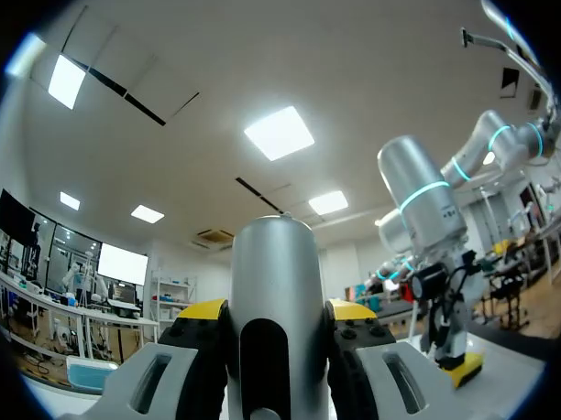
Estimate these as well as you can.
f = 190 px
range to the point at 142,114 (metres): 1.49
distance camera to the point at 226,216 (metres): 3.58
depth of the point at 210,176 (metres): 2.56
